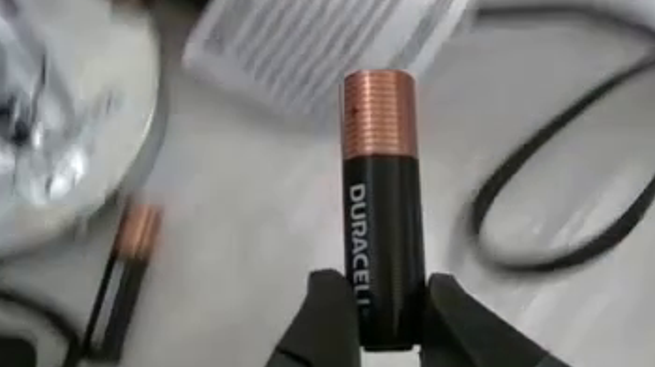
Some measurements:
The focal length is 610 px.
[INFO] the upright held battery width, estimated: 1.3 cm.
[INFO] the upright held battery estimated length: 4.9 cm.
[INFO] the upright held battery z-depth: 10.2 cm.
